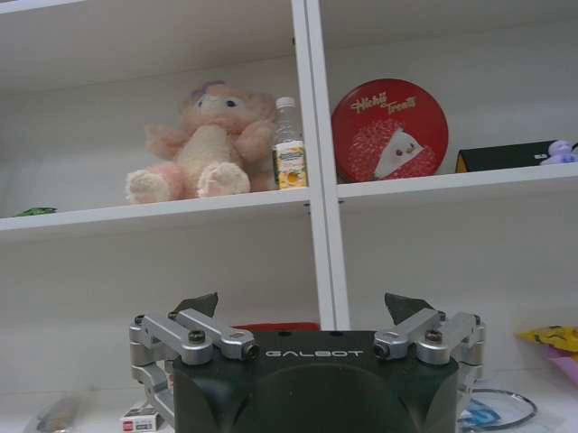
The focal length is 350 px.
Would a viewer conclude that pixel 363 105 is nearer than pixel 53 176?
Yes

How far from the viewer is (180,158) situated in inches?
24.65

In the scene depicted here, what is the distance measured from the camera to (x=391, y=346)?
0.122 m

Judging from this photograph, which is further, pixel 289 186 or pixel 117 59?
pixel 117 59

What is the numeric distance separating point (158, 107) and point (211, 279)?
39.2 cm

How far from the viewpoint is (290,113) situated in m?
0.610

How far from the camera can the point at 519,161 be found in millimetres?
595

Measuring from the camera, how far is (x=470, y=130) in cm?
70.1

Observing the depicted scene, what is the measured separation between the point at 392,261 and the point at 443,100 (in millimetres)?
342

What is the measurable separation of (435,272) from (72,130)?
2.747 feet

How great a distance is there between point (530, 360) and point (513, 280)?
0.150m

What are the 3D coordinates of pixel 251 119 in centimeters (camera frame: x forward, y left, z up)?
(65.6, 6.1, 18.6)

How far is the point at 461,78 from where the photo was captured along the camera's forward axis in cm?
70.9

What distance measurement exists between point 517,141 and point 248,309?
24.81 inches

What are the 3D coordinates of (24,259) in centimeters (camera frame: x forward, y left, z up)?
(77.6, 57.5, -8.8)

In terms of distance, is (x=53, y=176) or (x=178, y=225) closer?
(x=178, y=225)

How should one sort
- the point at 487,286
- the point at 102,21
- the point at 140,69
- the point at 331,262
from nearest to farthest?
the point at 331,262 < the point at 102,21 < the point at 487,286 < the point at 140,69

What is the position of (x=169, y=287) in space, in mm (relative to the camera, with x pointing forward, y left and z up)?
(737, 240, -141)

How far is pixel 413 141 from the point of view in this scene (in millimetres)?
636

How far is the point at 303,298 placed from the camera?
27.87 inches

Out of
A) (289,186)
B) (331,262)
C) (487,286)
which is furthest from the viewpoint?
(487,286)

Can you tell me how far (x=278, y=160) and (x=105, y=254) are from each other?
0.464 meters

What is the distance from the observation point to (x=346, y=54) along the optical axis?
28.85 inches
